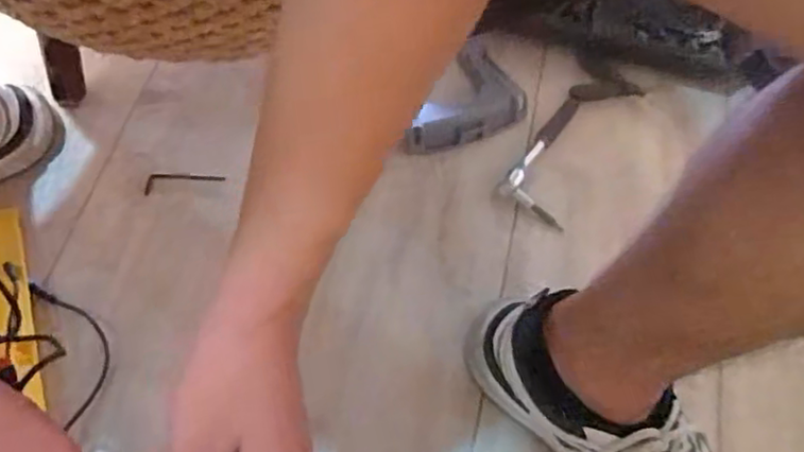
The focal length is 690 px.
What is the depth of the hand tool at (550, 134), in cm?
69.4
